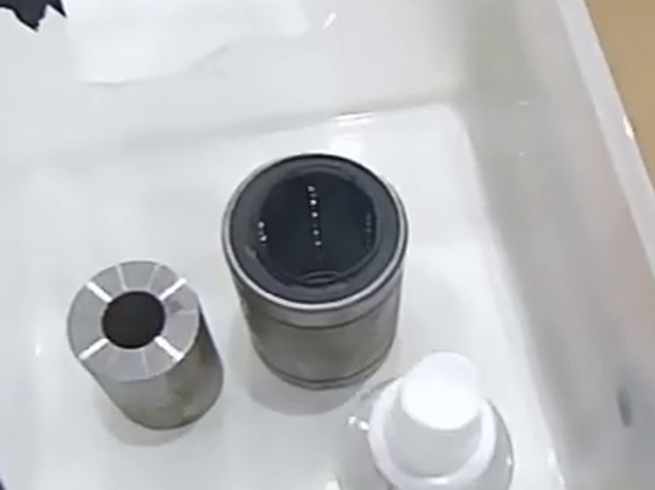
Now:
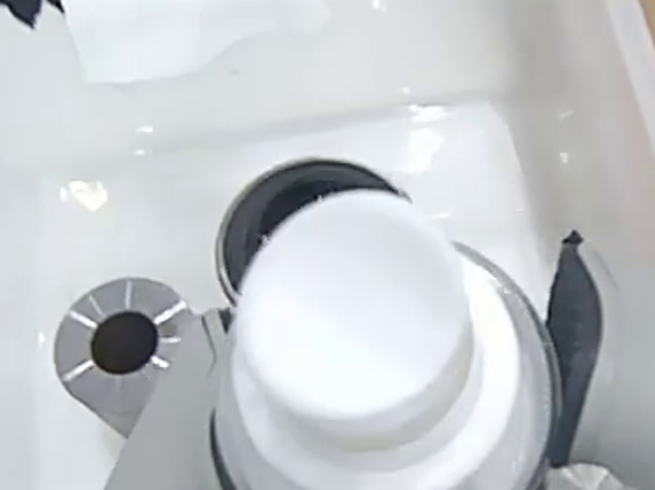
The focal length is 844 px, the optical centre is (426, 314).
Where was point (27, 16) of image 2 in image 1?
[31, 20]
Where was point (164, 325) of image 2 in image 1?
[168, 302]
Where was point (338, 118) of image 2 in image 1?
[311, 115]
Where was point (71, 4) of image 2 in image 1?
[71, 9]
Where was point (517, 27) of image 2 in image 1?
[474, 36]
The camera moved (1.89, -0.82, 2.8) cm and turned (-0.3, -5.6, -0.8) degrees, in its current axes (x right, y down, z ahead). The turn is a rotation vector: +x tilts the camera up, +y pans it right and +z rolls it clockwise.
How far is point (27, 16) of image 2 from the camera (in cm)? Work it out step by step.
Same point in image 1: (31, 20)
Lens distortion: small
Corrected for the turn = (31, 20) rotated by (0.3, 5.6, 0.8) degrees = (131, 22)
Shift in x = 131 - 27 = 104 px
Pixels from centre = 131 - 426 = -295 px
Depth = (focal length · move right - pixels from centre · move ahead) / shift = (844 · 1.89 - (-295) · 2.8) / 104 = (1595.16 - (-826)) / 104 = 2421.16 / 104 = 23.3 cm
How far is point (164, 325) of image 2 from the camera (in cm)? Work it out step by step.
Same point in image 1: (168, 302)
Lens distortion: small
Corrected for the turn = (168, 302) rotated by (0.3, 5.6, 0.8) degrees = (256, 295)
Shift in x = 256 - 164 = 92 px
Pixels from centre = 256 - 426 = -170 px
Depth = (focal length · move right - pixels from centre · move ahead) / shift = (844 · 1.89 - (-170) · 2.8) / 92 = (1595.16 - (-476)) / 92 = 2071.16 / 92 = 22.5 cm
